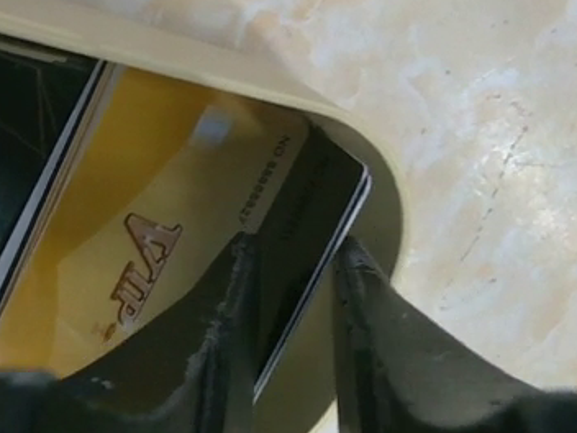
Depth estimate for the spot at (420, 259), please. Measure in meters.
0.230
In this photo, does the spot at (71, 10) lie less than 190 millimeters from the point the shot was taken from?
yes
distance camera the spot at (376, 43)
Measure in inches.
7.3
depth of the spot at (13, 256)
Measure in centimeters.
15.6
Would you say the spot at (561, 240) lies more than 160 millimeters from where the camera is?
yes
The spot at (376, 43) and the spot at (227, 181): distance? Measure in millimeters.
57
